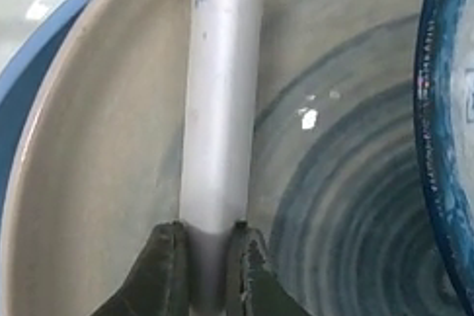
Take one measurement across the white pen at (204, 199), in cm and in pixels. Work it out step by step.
Real span: about 1.2 cm
Edges: (181, 198), (247, 202)
Apparent span = sqrt((247 - 181)^2 + (202 - 198)^2) = 66 px
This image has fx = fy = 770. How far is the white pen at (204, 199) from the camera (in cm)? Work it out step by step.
Depth = focal length * real span / apparent span = 770 * 1.2 / 66 = 14.0 cm
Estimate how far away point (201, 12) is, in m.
0.137
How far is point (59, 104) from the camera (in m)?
0.141
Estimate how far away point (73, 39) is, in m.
0.137
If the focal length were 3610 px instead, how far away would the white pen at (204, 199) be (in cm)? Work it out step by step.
Depth = focal length * real span / apparent span = 3610 * 1.2 / 66 = 65.6 cm
